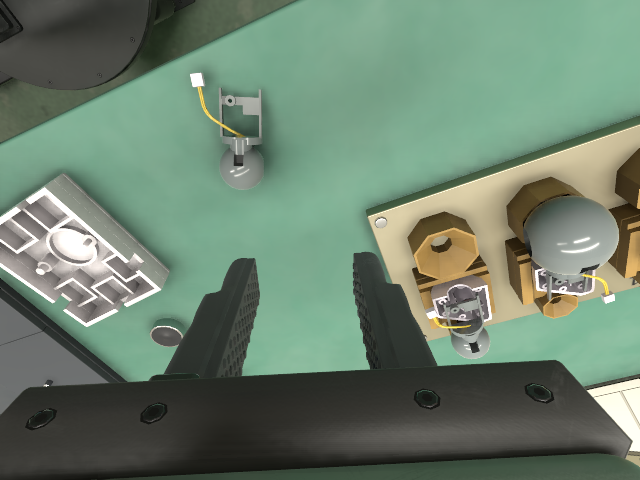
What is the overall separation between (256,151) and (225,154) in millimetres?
16

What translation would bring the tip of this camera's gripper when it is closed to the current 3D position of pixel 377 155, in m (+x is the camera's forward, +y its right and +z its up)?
(0.048, 0.040, 0.065)

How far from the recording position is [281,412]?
2.58 inches

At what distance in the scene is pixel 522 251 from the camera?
0.224m

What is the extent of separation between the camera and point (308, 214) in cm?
23.3

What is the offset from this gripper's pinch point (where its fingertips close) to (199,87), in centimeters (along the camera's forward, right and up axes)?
(1.6, -5.3, 9.1)

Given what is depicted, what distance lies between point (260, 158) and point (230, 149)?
16 mm

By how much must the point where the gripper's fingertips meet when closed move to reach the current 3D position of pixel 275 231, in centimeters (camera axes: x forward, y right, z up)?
(7.7, -2.3, 2.1)

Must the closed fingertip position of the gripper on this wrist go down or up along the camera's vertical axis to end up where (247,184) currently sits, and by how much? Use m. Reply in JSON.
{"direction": "up", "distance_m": 0.045}

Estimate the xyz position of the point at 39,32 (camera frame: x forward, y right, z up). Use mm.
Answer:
(653, -506, 374)

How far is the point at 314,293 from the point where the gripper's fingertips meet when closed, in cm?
11.4

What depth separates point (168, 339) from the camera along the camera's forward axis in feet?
0.942

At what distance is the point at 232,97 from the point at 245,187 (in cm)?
4.6

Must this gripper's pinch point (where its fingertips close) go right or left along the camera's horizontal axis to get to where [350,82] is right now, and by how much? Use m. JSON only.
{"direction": "right", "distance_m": 0.022}

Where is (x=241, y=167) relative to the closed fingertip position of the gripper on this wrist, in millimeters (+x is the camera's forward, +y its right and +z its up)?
(25, -34, 53)

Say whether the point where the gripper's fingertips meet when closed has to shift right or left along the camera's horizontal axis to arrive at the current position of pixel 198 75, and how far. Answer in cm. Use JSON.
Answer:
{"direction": "left", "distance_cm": 5.3}

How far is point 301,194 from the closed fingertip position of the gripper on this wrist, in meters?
0.076

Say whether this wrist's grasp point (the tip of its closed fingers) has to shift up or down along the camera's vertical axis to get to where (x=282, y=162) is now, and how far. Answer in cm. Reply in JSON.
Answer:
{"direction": "up", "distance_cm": 6.1}

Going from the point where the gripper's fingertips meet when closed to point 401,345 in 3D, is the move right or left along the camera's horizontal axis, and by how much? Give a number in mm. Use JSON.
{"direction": "right", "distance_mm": 29}

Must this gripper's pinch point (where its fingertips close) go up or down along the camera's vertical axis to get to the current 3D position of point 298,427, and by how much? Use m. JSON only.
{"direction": "down", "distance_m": 0.017}
